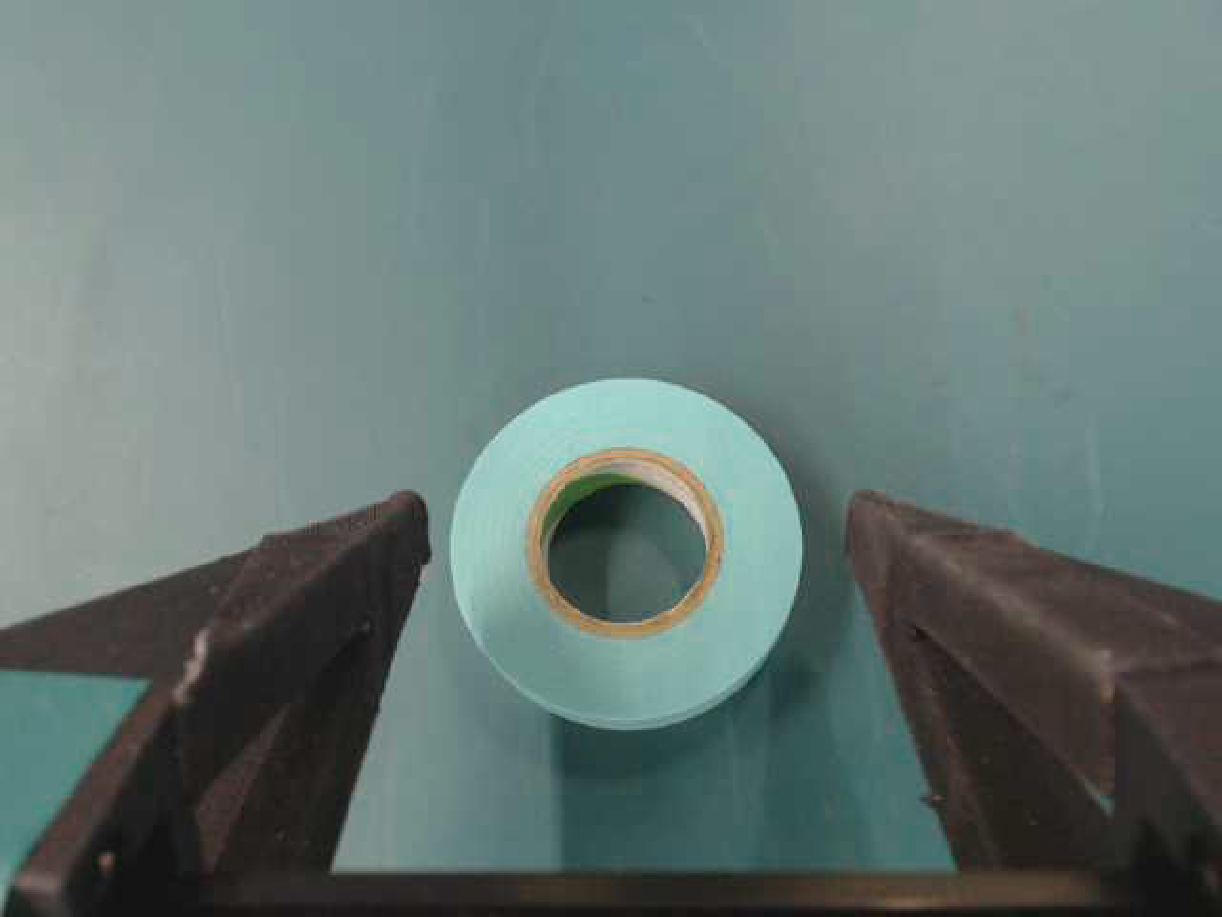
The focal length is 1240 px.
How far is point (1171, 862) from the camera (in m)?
0.08
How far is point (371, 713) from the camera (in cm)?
13.6
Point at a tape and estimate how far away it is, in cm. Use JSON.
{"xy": [646, 673], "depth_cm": 18.0}
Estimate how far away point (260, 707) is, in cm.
10.2
